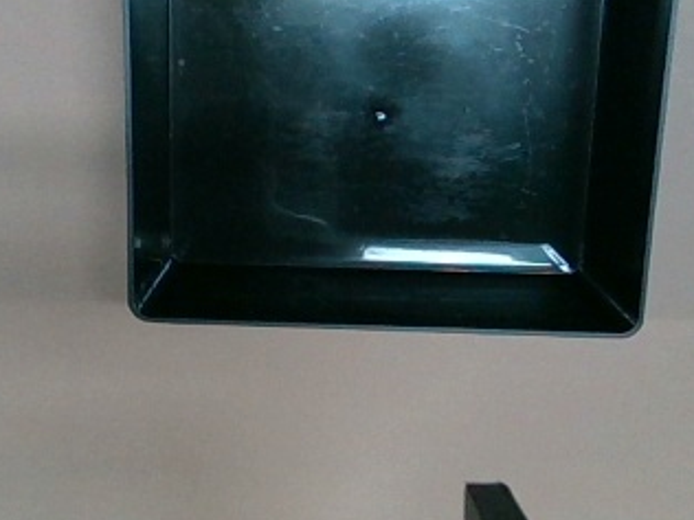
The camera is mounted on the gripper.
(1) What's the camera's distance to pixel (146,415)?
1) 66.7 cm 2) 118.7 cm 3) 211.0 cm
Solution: 1
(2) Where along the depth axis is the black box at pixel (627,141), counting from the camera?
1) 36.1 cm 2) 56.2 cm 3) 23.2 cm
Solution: 2
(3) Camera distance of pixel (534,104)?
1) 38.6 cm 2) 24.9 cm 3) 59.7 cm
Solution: 3
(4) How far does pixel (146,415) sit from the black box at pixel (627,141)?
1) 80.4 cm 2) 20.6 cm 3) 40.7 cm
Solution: 3
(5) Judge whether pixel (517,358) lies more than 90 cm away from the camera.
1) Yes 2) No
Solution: 2
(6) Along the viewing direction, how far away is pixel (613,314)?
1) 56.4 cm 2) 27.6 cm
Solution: 1
